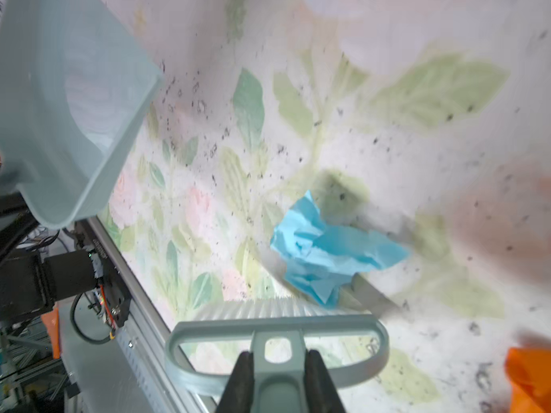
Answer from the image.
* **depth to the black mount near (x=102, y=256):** 41.0 cm
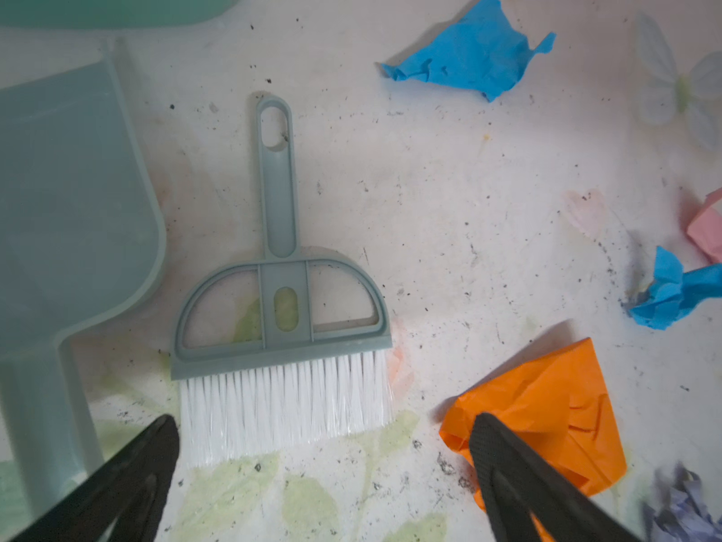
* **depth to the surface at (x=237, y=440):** 14.5 cm
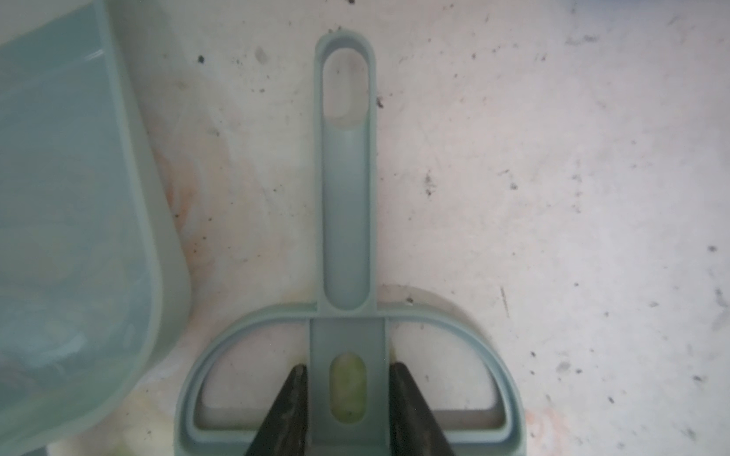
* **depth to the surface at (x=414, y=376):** 10.0 cm
